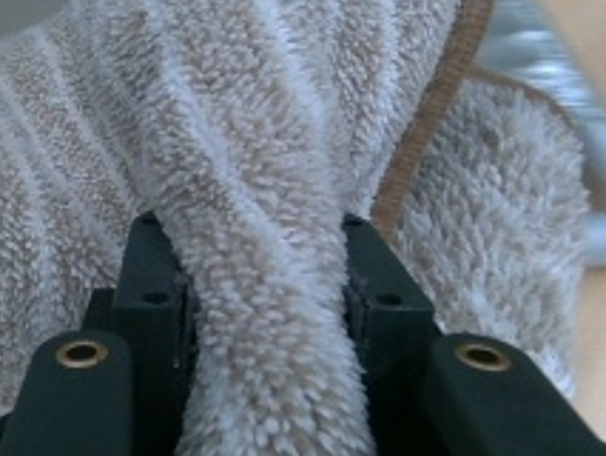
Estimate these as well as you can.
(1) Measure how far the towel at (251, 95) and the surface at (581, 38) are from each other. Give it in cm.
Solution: About 13.9 centimeters
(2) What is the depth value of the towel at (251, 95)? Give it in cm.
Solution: About 9.7 centimeters
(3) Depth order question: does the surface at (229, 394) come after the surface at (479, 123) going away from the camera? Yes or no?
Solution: No
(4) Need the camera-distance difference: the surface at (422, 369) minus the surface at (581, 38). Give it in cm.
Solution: About -12.0 centimeters
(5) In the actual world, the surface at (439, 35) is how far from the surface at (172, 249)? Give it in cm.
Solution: About 5.9 centimeters
